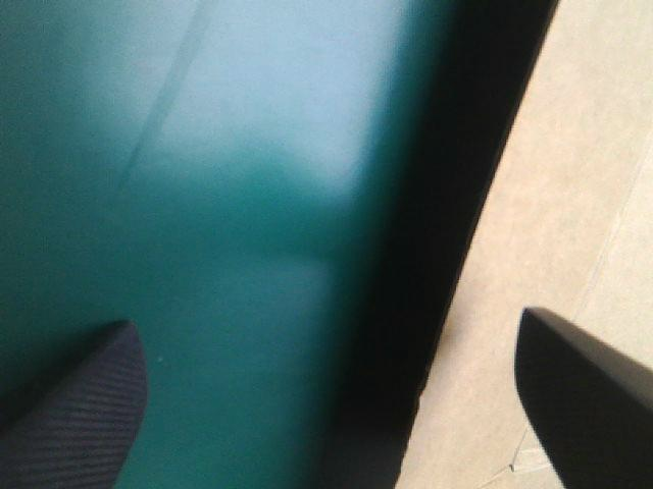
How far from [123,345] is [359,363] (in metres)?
0.08

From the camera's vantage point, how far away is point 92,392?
96 mm

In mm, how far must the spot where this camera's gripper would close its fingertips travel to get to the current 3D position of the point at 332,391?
51

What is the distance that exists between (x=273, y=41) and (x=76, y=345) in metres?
0.09

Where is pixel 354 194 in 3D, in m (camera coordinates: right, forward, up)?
(0.009, 0.146, 0.007)

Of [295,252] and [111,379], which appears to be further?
[295,252]

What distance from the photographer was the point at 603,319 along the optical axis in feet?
0.72

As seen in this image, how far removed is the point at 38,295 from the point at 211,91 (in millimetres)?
61

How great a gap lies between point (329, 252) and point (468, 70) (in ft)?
0.21

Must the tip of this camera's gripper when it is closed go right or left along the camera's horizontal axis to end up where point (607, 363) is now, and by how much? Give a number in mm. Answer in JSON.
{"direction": "right", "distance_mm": 48}

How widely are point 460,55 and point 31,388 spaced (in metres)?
0.13

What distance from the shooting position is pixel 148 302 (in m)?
0.13

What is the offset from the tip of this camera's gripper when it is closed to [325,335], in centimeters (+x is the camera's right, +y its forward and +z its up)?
(0.0, 3.7, -0.5)

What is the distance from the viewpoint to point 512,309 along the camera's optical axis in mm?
152

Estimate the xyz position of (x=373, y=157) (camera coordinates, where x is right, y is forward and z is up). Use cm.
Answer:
(1.5, 14.3, 1.8)

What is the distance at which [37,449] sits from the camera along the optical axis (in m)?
0.08

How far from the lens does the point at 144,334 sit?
0.429ft

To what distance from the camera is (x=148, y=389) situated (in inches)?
4.91

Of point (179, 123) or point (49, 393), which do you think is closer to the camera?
point (49, 393)

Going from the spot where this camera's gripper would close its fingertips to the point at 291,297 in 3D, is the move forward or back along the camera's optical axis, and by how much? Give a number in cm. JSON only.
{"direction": "forward", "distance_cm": 2.8}

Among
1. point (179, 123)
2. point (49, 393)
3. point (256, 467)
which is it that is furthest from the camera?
point (256, 467)

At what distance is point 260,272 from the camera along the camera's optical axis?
14.1cm

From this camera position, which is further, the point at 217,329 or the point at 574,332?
the point at 217,329

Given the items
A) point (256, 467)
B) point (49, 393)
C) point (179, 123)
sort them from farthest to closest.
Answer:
point (256, 467)
point (179, 123)
point (49, 393)

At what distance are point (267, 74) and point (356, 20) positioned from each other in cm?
2.8

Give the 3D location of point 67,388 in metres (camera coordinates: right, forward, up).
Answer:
(-0.044, 0.088, -0.029)

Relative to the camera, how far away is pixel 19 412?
7.9cm
